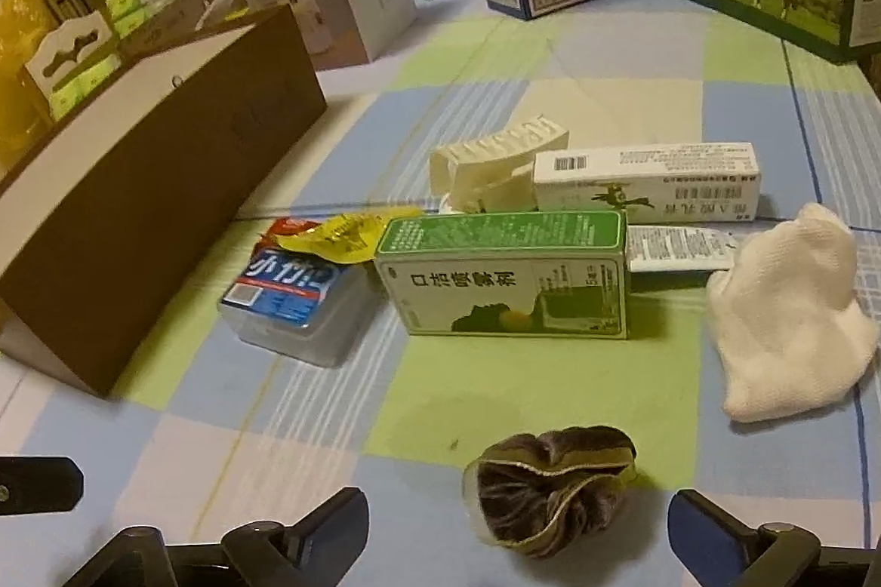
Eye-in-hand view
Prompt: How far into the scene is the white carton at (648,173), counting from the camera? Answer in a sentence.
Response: The range from the camera to the white carton at (648,173) is 284 millimeters.

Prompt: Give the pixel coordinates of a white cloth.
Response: (791,324)

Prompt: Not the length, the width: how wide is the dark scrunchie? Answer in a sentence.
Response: In reality, the dark scrunchie is 40 millimeters wide.

